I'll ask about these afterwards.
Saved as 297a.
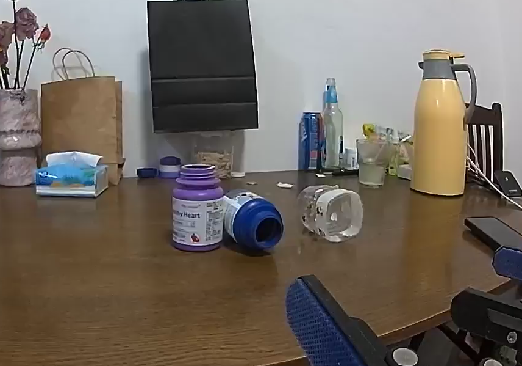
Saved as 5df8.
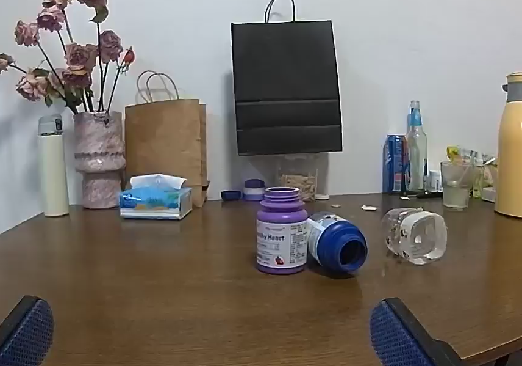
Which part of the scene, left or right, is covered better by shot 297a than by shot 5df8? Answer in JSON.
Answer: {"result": "right"}
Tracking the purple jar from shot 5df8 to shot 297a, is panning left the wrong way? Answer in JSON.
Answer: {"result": "no"}
